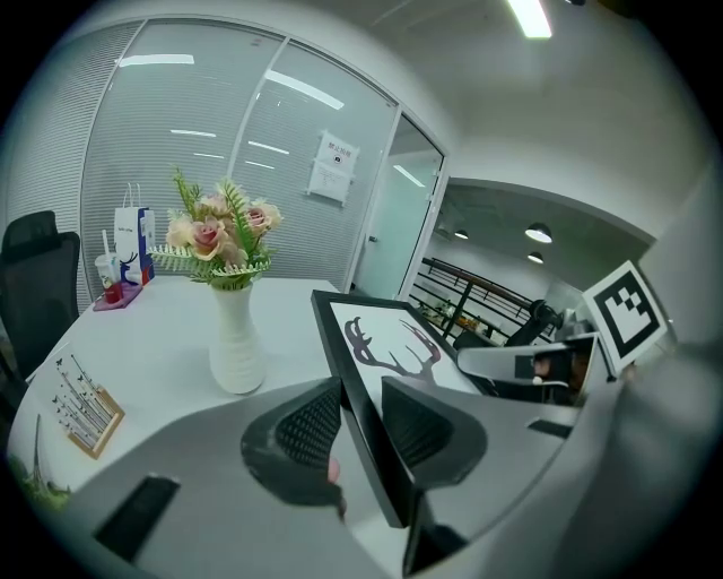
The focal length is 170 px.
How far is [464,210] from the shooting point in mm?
4683

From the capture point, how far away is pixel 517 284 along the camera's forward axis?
3.959 metres

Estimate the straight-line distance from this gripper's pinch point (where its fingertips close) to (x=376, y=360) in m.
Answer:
0.022

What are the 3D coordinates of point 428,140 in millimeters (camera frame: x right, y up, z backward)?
(781, 1724, -1492)

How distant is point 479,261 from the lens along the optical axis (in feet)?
15.830

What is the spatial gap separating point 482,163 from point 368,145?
151.8 centimetres

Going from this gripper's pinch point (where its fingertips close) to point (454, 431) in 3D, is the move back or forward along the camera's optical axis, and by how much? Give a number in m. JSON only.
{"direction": "back", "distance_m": 0.058}

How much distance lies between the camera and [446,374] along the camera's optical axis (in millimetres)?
140

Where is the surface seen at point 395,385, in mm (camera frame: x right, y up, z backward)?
(22, -57, -95)

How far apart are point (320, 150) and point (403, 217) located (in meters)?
1.471

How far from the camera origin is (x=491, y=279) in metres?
4.551

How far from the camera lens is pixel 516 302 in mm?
1370

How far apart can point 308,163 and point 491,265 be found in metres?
5.706

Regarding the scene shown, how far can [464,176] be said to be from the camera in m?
1.734

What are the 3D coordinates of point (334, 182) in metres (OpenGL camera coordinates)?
(-0.199, 0.848, -1.188)

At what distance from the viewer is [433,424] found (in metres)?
0.063

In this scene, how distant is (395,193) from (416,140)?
0.798 m

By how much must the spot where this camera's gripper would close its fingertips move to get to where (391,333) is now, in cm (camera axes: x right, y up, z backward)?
(2.1, 1.4, -4.7)

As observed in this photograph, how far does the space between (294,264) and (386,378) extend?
1345mm

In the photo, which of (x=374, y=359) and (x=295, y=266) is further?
(x=295, y=266)

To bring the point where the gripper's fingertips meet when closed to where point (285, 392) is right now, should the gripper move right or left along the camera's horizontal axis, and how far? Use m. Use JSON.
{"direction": "left", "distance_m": 0.049}

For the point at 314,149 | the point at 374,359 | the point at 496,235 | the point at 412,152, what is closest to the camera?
the point at 374,359

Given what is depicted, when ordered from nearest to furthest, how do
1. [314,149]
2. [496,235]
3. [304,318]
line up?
[304,318], [314,149], [496,235]

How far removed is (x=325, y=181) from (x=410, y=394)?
55.81 inches

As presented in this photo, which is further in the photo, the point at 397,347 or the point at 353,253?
the point at 353,253

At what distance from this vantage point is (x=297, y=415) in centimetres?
6.8

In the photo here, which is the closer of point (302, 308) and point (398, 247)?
point (302, 308)
